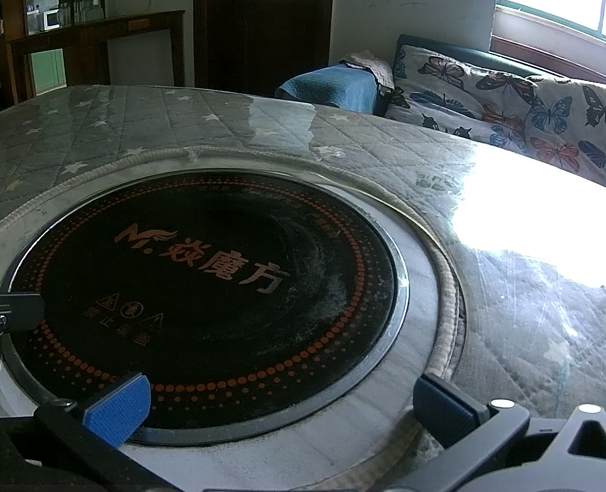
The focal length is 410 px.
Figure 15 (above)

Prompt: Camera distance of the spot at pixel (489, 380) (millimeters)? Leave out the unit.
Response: 161

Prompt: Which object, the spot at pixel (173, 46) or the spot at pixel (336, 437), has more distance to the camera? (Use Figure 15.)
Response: spot at pixel (173, 46)

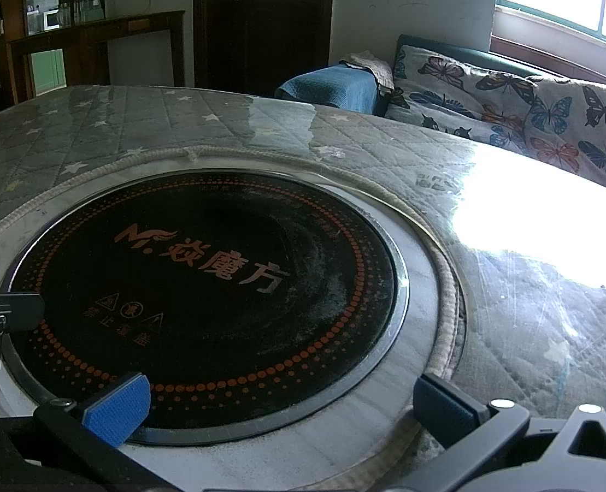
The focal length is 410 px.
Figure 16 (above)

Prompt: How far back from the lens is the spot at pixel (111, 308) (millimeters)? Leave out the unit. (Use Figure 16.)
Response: 186

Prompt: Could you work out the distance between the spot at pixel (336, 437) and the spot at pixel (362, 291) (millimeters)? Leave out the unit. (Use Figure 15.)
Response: 89

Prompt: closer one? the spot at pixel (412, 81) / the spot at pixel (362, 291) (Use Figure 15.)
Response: spot at pixel (362, 291)

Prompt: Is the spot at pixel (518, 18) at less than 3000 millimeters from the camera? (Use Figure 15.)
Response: Yep.

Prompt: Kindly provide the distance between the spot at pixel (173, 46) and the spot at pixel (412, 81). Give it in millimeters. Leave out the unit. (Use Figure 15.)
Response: 1546

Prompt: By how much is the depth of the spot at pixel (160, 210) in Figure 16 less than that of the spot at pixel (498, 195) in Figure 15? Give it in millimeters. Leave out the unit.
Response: 61

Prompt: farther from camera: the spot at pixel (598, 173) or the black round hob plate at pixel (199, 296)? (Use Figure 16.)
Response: spot at pixel (598, 173)

